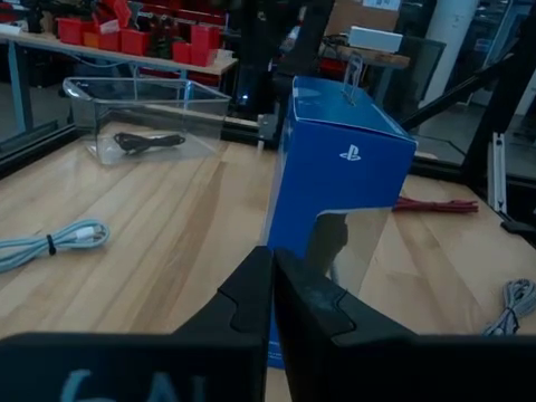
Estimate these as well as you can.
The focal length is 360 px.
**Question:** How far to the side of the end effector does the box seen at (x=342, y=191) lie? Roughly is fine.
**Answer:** Right 4 cm.

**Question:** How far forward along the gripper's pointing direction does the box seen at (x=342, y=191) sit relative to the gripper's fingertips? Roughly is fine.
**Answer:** Around 9 cm.

